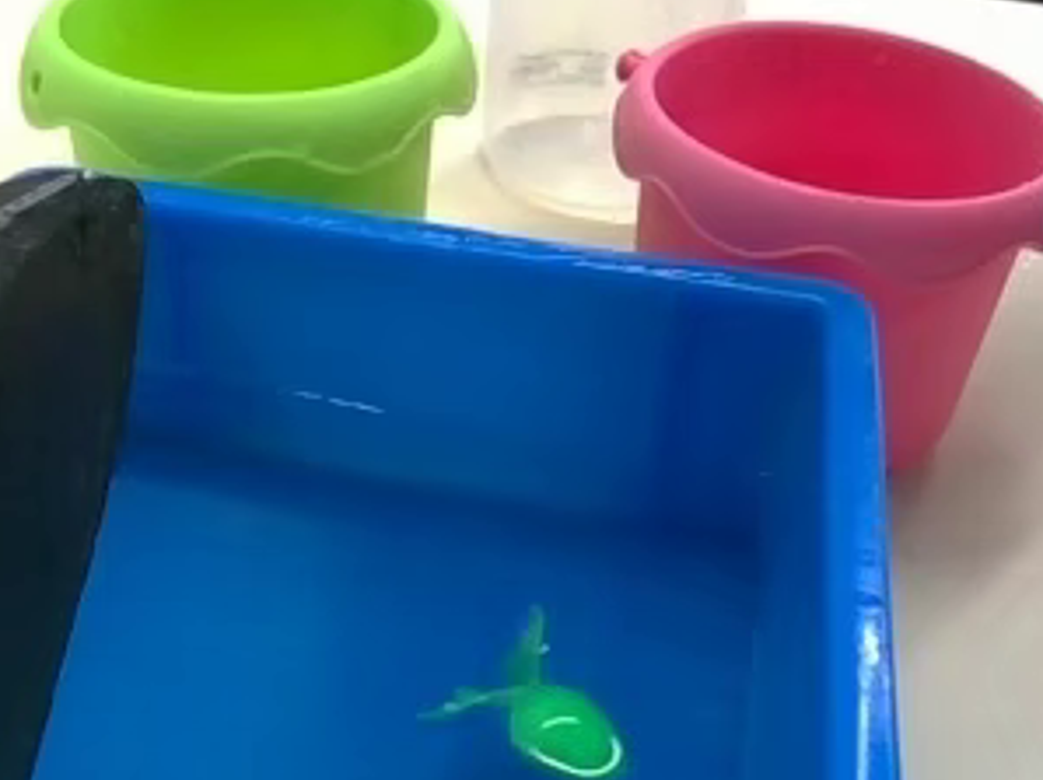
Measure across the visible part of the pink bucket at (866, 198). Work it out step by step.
Physical size ≈ 10.4 cm
Endpoints: (687, 39), (993, 311)
Size in the image = √((993 − 687)² + (311 − 39)²) = 409 px
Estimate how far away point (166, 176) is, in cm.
33.5
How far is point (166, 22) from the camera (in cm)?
40.4
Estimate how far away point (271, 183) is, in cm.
34.1
